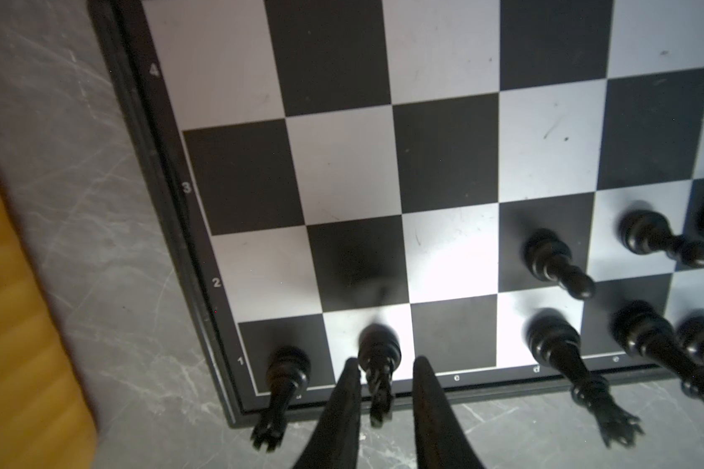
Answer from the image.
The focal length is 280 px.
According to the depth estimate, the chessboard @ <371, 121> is 9.5 centimetres from the camera.
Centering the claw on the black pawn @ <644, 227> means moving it 9.3 centimetres to the right and 3.9 centimetres up.
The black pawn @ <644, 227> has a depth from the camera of 10.0 centimetres.
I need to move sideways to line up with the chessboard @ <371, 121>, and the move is 0.4 centimetres to the left.
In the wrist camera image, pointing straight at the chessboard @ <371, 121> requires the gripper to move up.
